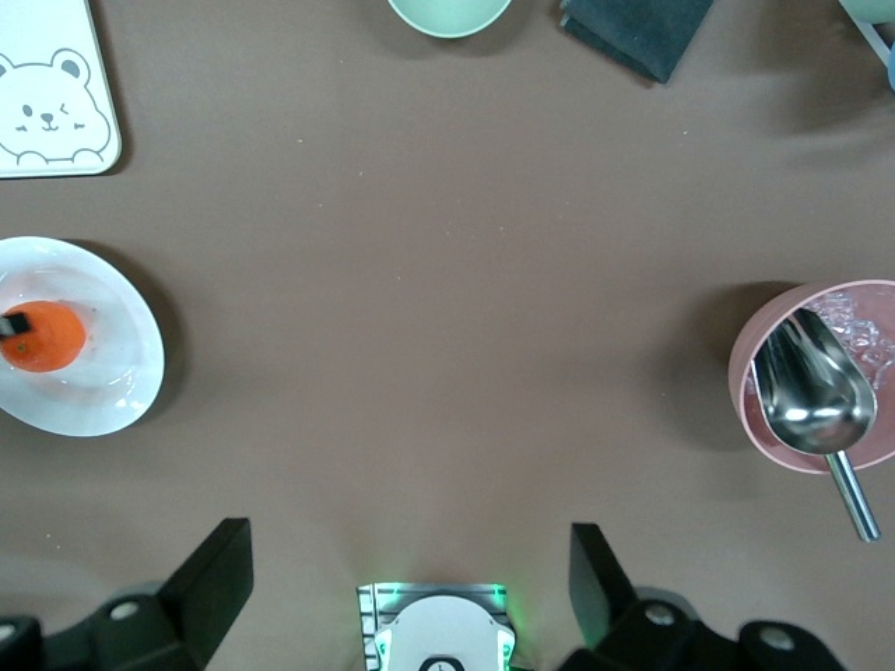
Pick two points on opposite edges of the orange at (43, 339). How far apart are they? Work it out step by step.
True span ≈ 7.3 cm
Endpoints: (37, 373), (51, 303)
Span in the image = √((51 - 37)² + (373 - 303)²) = 71 px
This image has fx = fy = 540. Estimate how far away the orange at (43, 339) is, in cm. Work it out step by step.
Depth = focal length · true span / span in the image = 540 · 7.3 / 71 = 55.5 cm
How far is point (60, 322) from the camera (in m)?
0.556
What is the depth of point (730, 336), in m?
0.585
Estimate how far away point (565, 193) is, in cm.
53.9
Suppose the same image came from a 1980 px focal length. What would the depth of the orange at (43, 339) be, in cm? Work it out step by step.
Depth = focal length · true span / span in the image = 1980 · 7.3 / 71 = 203.6 cm
